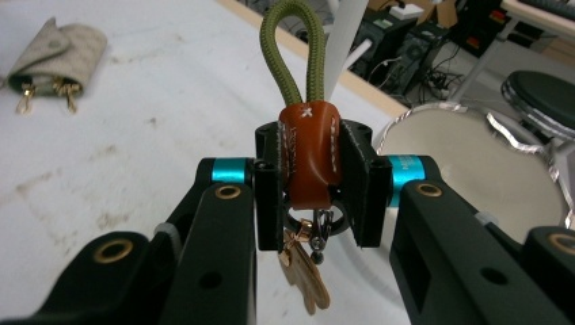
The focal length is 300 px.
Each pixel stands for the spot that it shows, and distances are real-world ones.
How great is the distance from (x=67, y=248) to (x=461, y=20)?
2848 mm

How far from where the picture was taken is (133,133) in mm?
283

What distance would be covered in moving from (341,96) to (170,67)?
0.222 metres

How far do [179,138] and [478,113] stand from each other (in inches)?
10.24

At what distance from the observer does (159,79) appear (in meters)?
0.346

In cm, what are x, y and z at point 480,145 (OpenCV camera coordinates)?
(15.7, -1.3, 23.7)

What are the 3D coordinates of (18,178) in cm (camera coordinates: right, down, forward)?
(-21.1, 1.3, 23.0)

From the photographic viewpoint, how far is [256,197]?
0.265ft

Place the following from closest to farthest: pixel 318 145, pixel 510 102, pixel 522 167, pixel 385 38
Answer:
pixel 318 145
pixel 522 167
pixel 510 102
pixel 385 38

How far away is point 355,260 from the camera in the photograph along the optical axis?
238mm

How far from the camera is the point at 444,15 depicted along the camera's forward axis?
2030 millimetres

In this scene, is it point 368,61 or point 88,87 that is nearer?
point 88,87

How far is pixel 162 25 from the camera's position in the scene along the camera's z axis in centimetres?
43.2

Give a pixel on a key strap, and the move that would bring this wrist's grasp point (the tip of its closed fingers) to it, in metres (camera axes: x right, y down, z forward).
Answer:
(309, 159), offset (-0.001, -0.008, -0.015)

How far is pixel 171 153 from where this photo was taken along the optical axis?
276 mm

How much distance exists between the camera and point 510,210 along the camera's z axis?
0.244 metres

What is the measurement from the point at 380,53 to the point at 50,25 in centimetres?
143.5

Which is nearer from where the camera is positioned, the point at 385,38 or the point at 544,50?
the point at 385,38
